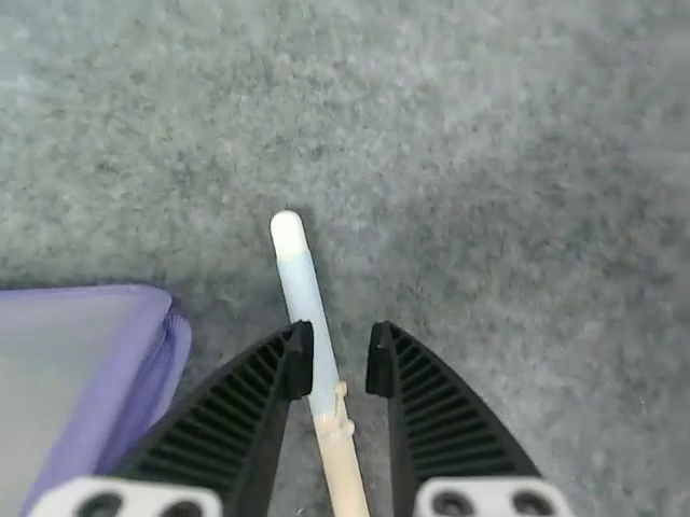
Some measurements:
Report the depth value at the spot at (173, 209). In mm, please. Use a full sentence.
The spot at (173, 209) appears at a camera distance of 176 mm.
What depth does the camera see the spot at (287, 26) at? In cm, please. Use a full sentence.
From the lens, the spot at (287, 26) is about 17.2 cm away.
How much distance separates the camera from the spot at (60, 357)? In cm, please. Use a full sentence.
The spot at (60, 357) appears at a camera distance of 18.1 cm.
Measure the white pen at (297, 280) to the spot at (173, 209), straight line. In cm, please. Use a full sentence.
The vector from the white pen at (297, 280) to the spot at (173, 209) has a length of 5.4 cm.
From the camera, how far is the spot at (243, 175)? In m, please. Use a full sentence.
The spot at (243, 175) is at a depth of 0.175 m.
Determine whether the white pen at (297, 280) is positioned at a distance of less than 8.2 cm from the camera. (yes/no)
No
